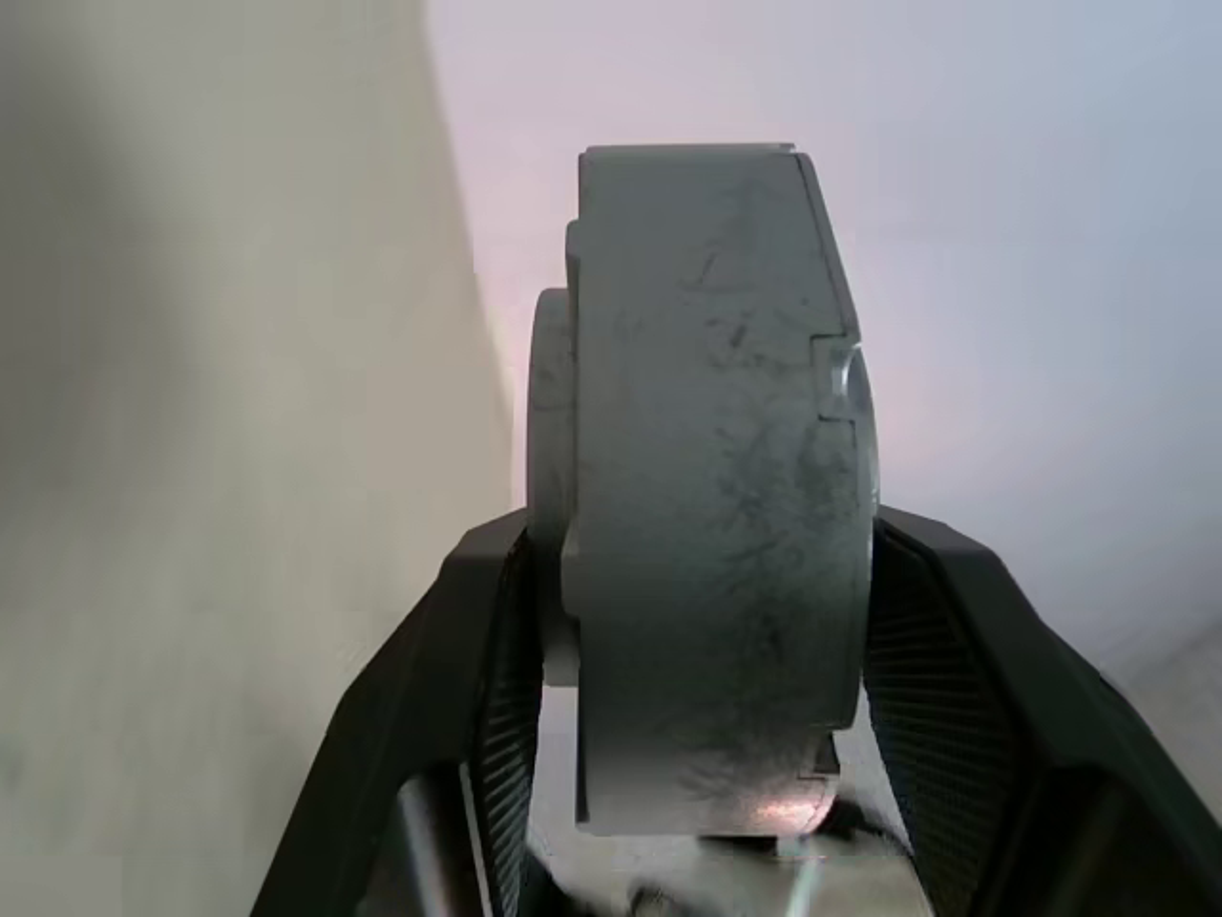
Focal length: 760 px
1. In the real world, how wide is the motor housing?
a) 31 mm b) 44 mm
a) 31 mm
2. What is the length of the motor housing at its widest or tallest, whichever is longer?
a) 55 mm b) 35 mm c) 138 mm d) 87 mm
d) 87 mm
